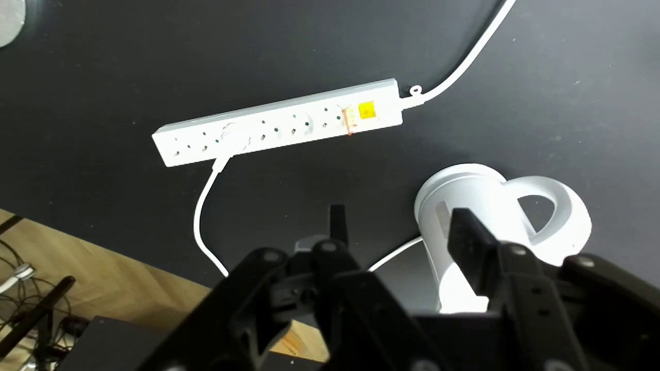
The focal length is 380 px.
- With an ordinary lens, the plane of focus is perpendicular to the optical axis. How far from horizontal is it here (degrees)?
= 29
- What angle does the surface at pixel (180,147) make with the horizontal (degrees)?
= 10
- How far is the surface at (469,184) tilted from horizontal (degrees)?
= 89
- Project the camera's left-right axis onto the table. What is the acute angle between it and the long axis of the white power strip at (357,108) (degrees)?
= 13
